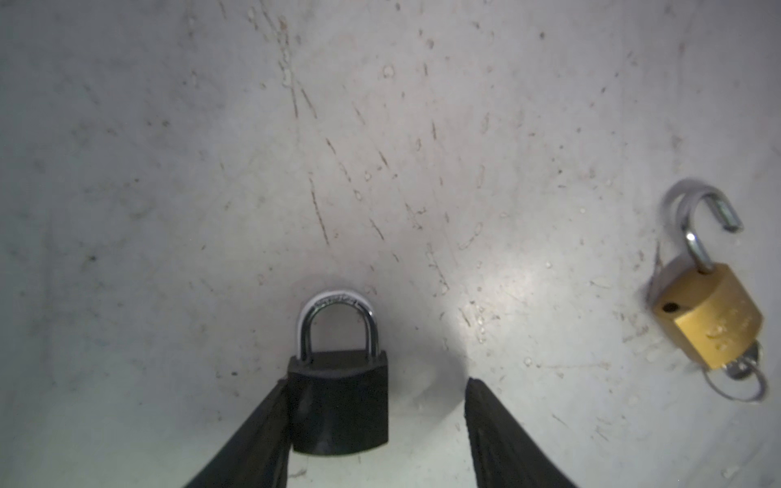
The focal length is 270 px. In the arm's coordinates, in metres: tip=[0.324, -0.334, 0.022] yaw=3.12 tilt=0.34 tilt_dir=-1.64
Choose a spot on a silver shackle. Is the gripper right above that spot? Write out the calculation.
Silver shackle: pixel (348, 297)
Spot straight below the gripper: (381, 399)
Offset right in the image ≈ -0.012 m
Offset up in the image ≈ 0.033 m
Image right, in the arm's axes = (cos(yaw), sin(yaw)) = (cos(3.12), sin(3.12)) = (-1.000, 0.022)
Image up, in the arm's axes = (-sin(yaw), cos(yaw)) = (-0.022, -1.000)
Move = offset right · image right + offset up · image up = -0.012 · (-1.000, 0.022) + 0.033 · (-0.022, -1.000) = (0.011, -0.033) m
Goal = tip + move = (0.324, -0.334) + (0.011, -0.033) = (0.335, -0.367) m
Length of the move = √(0.011² + (-0.033)²) = 0.035 m
Lined up (within 0.02 m)? 0.035 ≥ 0.02, so no
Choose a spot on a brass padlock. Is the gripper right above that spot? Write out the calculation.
Brass padlock: pixel (709, 316)
Spot straight below the gripper: (381, 399)
Offset right in the image ≈ 0.104 m
Offset up in the image ≈ 0.029 m
Image right, in the arm's axes = (cos(yaw), sin(yaw)) = (cos(3.12), sin(3.12)) = (-1.000, 0.022)
Image up, in the arm's axes = (-sin(yaw), cos(yaw)) = (-0.022, -1.000)
Move = offset right · image right + offset up · image up = 0.104 · (-1.000, 0.022) + 0.029 · (-0.022, -1.000) = (-0.105, -0.027) m
Goal = tip + move = (0.324, -0.334) + (-0.105, -0.027) = (0.219, -0.361) m
Length of the move = √((-0.105)² + (-0.027)²) = 0.108 m
Lined up (within 0.02 m)? 0.108 ≥ 0.02, so no
